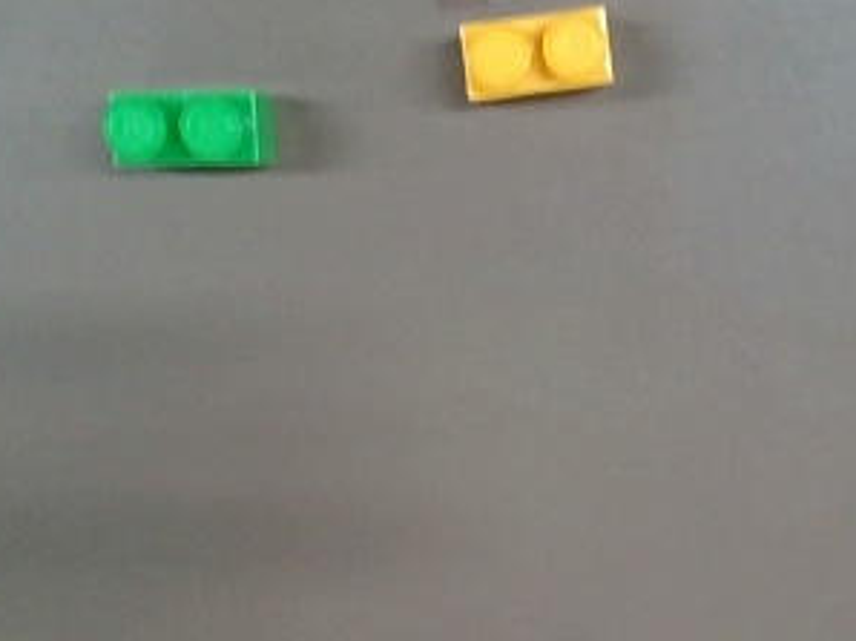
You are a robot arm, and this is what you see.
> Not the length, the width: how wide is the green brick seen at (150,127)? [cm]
roughly 3.1 centimeters
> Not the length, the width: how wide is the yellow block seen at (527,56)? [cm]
roughly 3.3 centimeters
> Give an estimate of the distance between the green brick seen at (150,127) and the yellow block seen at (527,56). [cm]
roughly 15.9 centimeters
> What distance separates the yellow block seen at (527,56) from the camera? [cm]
roughly 46.7 centimeters
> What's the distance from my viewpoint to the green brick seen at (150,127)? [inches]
roughly 18.1 inches
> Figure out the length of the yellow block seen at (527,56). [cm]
roughly 6.2 centimeters
